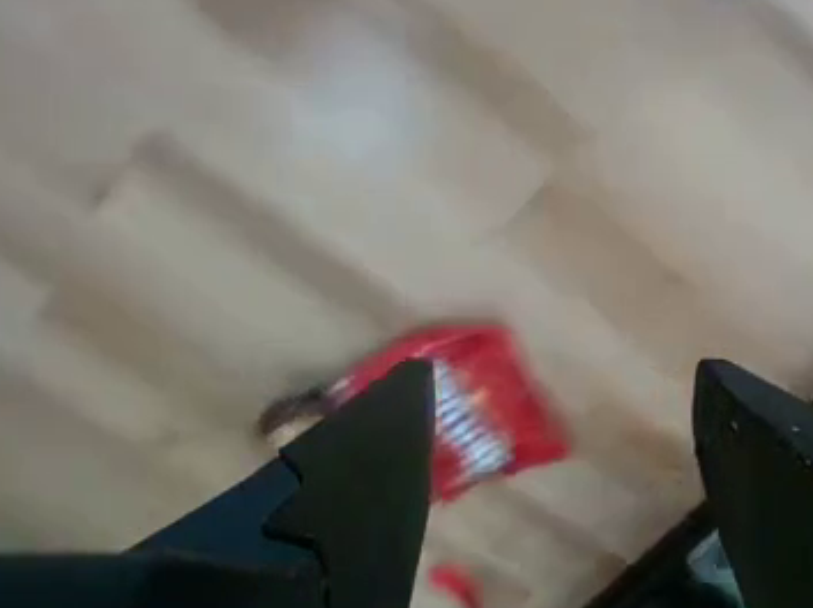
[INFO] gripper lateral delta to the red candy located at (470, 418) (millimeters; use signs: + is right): -28
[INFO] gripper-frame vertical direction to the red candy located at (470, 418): down
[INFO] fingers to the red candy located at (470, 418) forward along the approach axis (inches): 6.9
